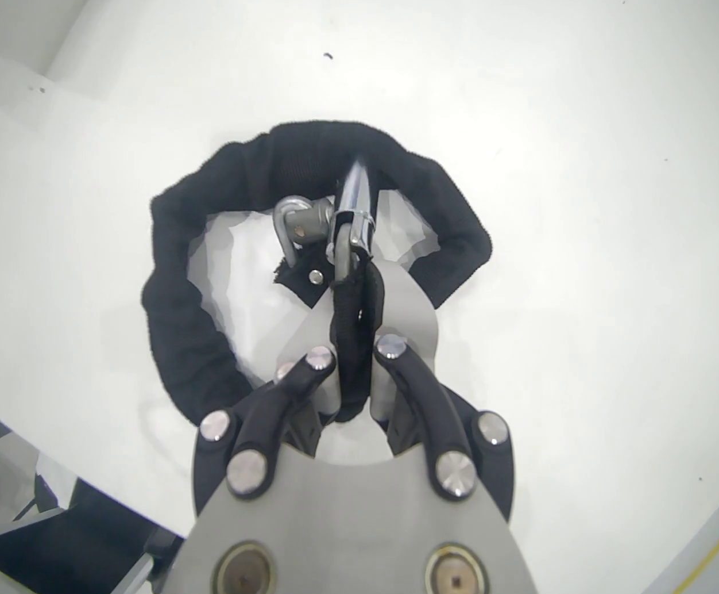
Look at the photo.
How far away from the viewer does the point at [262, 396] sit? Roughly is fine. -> 8 cm
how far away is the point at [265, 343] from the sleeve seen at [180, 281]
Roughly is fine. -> 5 cm
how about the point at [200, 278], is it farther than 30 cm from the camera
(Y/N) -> N
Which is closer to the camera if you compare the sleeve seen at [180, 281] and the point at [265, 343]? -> The sleeve seen at [180, 281]
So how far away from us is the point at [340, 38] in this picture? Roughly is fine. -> 13 cm
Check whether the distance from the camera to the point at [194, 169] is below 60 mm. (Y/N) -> N
